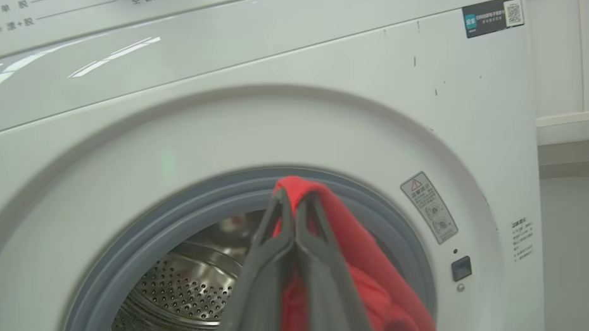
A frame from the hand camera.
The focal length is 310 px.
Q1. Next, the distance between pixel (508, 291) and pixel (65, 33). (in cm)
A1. Somewhere around 44.0 cm.

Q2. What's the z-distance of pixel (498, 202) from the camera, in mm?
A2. About 288 mm.

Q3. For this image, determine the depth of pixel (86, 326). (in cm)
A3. Around 22.7 cm.

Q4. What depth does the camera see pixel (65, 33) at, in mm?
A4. Its depth is about 192 mm.

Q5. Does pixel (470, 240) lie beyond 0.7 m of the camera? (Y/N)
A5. N

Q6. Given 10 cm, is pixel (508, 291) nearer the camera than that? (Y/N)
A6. N

